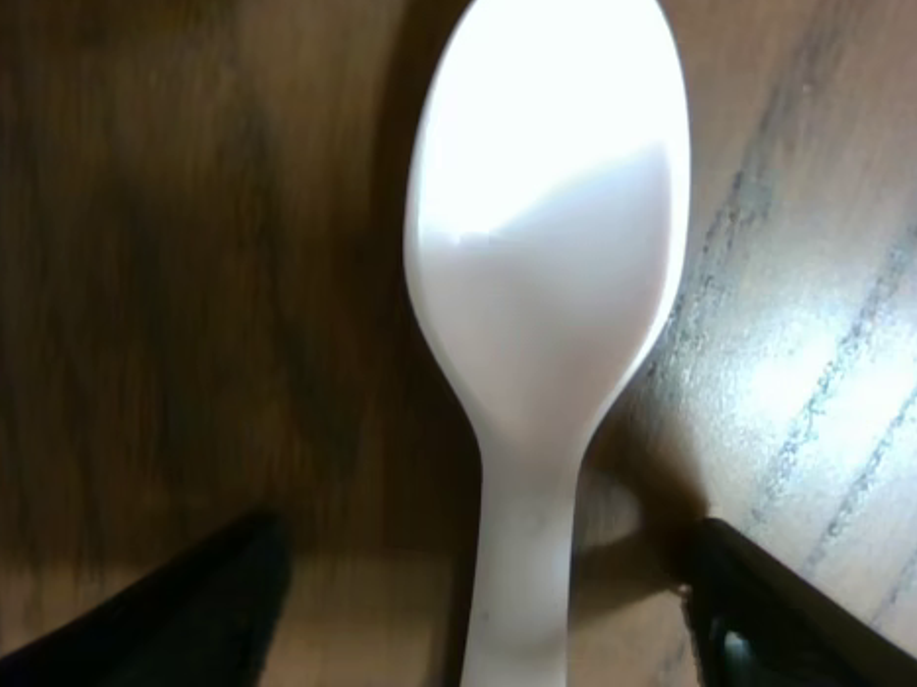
**In the gripper's own frame, what's the up/down move from the current aim to the spoon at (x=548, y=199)?**
That's 0.054 m up, gripper frame.

**How far across, left or right, is the spoon from the jaws?**
Roughly 0.008 m to the right for the spoon.

